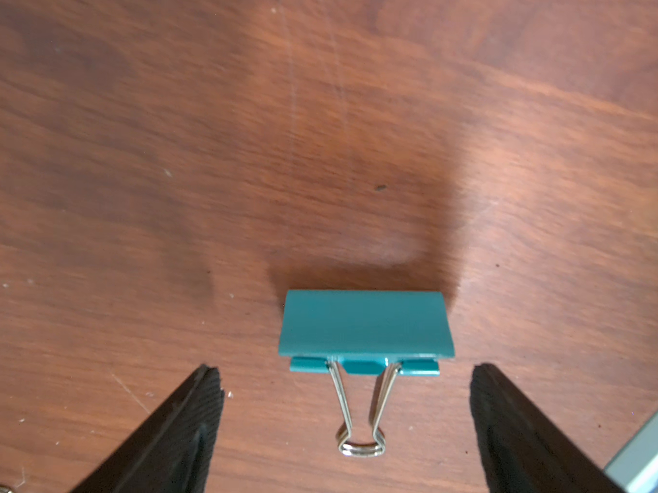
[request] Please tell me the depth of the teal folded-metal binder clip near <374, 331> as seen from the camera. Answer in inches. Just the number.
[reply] 3.7
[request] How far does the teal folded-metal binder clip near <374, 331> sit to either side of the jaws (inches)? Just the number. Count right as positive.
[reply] 0.3
